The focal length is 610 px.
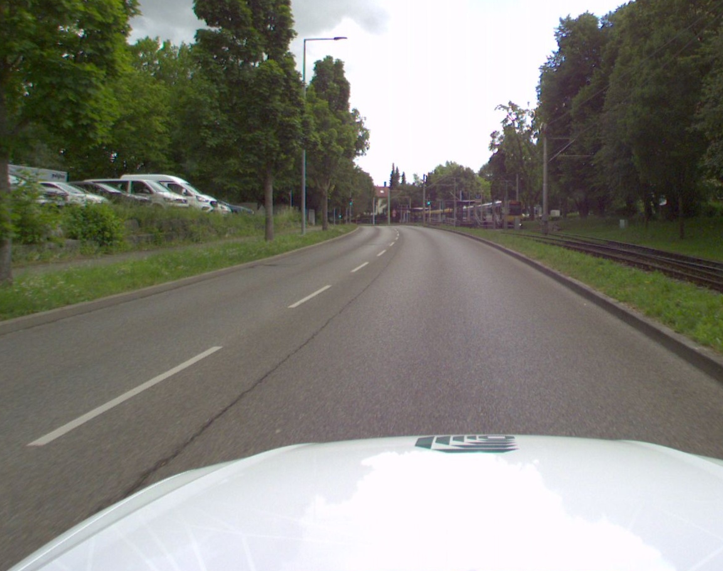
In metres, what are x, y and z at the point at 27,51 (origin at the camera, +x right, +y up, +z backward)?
(-4.69, 3.35, -9.22)

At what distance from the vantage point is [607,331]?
23.1ft

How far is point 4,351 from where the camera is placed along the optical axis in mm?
7859

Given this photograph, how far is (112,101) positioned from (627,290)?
940 cm

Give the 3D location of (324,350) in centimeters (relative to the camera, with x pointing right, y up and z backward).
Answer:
(-34, -68, -699)

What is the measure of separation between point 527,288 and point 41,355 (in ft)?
24.7

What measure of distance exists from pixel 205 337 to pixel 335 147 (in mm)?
27273

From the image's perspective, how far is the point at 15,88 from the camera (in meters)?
11.2

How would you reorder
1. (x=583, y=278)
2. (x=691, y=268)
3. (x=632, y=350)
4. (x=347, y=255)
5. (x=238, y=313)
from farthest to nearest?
(x=347, y=255) > (x=691, y=268) > (x=583, y=278) > (x=238, y=313) > (x=632, y=350)

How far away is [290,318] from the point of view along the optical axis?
9.04m

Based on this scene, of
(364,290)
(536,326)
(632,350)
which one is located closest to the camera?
(632,350)

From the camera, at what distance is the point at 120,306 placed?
1120 cm

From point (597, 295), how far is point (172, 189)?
829 inches

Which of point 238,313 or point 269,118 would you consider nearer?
point 238,313

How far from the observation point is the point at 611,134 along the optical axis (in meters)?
38.4

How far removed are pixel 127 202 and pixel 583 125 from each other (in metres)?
40.6

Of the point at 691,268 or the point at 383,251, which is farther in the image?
the point at 383,251

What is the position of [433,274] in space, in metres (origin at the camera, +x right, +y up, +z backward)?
(1.80, 0.28, -14.44)

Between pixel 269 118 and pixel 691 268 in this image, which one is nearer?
pixel 691 268

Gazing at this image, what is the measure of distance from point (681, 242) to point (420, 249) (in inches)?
543

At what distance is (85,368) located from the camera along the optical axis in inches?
268

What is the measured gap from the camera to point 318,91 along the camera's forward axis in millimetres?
36896

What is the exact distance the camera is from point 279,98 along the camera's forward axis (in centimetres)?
2254
